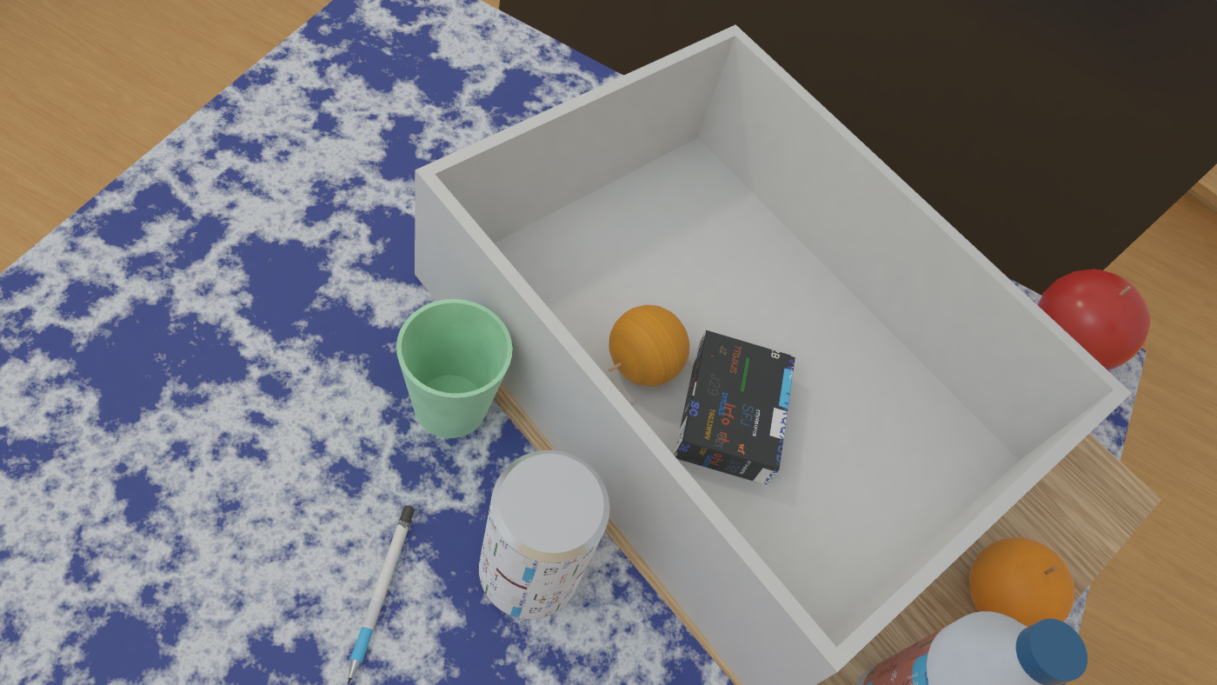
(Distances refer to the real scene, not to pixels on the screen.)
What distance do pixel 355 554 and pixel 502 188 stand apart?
27.7cm

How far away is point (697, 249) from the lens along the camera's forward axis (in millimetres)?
783

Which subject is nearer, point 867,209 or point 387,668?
point 387,668

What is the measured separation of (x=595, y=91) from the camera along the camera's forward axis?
691mm

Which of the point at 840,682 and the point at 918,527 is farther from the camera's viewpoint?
the point at 918,527

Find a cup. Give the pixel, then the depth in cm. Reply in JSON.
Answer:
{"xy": [453, 363], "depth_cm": 67.3}

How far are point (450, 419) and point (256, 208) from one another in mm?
253

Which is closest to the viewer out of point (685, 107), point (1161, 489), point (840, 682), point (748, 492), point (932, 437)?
point (840, 682)

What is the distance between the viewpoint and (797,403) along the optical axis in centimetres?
72.2

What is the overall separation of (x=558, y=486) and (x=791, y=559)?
21.3 centimetres

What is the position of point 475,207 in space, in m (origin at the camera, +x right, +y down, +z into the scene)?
(-0.097, -0.099, 0.691)

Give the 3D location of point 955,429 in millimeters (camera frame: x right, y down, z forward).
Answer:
(270, 68, 735)

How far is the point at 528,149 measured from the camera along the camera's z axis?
26.70 inches

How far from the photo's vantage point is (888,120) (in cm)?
107.4

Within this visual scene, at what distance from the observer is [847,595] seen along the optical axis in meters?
0.649

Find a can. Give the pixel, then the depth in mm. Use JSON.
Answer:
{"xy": [541, 532], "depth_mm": 511}

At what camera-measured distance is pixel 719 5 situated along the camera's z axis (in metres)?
1.072

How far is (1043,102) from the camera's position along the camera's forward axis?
96.8cm

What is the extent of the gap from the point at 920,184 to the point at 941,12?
0.730ft
